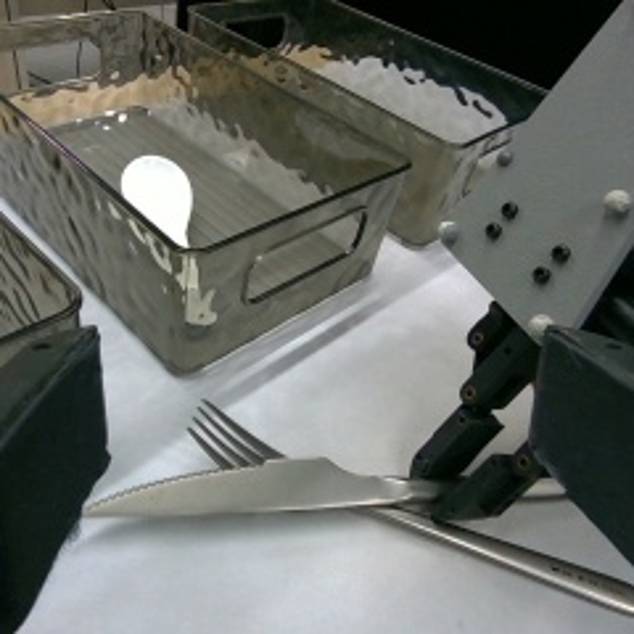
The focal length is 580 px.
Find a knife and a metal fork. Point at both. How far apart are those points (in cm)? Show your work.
Knife: at (289, 482), depth ≈ 22.8 cm
Metal fork: at (231, 442), depth ≈ 24.2 cm
Offset across the image ≈ 2.7 cm
Depth offset = 24.2 − 22.8 = 1.4 cm
Total distance = √(offset across the image² + depth offset²) = √(2.7² + 1.4²) = 3.0 cm
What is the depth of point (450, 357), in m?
0.31
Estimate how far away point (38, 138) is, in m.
0.28
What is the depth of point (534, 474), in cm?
20.7
